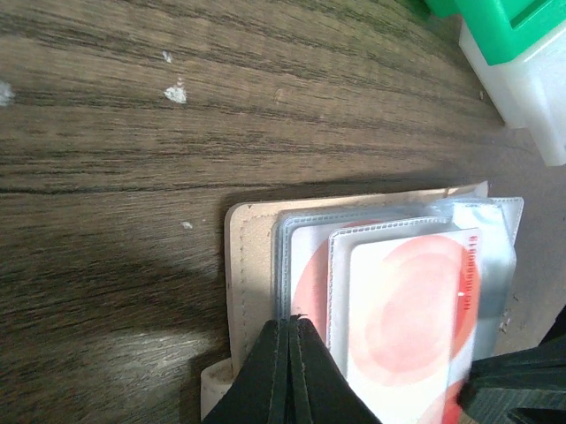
Operator: how far away is the surface at [480, 341] from the camera in this shot
(1) 7.6 cm
(2) 13.6 cm
(3) 4.2 cm
(4) 2.3 cm
Robot: 2
Operator: Is the surface at [324, 364] nearer the camera than the surface at [384, 271], or is it the reverse?
(1) the surface at [384, 271]
(2) the surface at [324, 364]
Robot: 2
Operator: Which is farther from the spot the photo was taken from, the surface at [65, 155] or the surface at [332, 204]?
(1) the surface at [65, 155]
(2) the surface at [332, 204]
Robot: 2
